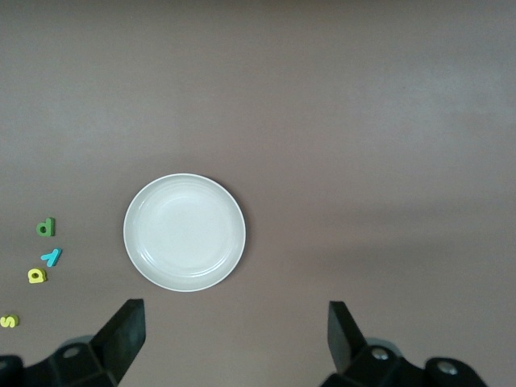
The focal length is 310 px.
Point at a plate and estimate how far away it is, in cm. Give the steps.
Position in the image: (183, 223)
Opposite edges: (123, 232), (245, 232)
Apparent size = 245 − 123 = 122 px
Physical size ≈ 19.8 cm
Depth = focal length × physical size / apparent size = 310 × 19.8 / 122 = 50.3 cm
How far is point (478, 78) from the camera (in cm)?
51.1
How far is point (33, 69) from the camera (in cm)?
49.3
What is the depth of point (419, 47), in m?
0.50
